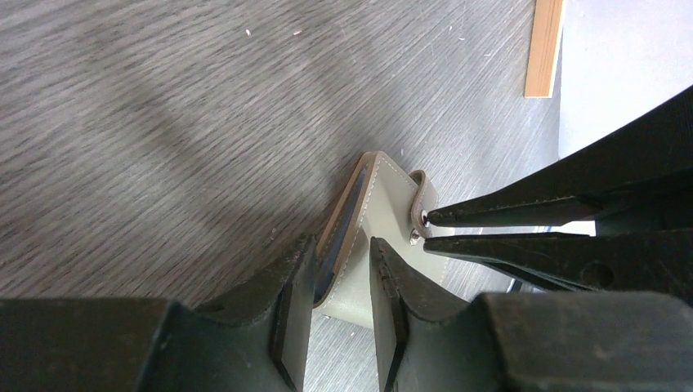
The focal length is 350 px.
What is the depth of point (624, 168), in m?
0.109
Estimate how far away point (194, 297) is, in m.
0.116
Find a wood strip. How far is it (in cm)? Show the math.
Position in the image: (547, 28)
Edge pixels: (531, 47), (558, 50)
Apparent span = sqrt((558 - 531)**2 + (50 - 47)**2) = 27 px
Physical span ~ 2.4 cm
Depth = focal length * physical span / apparent span = 350 * 2.4 / 27 = 31.1 cm
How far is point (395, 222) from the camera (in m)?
0.171
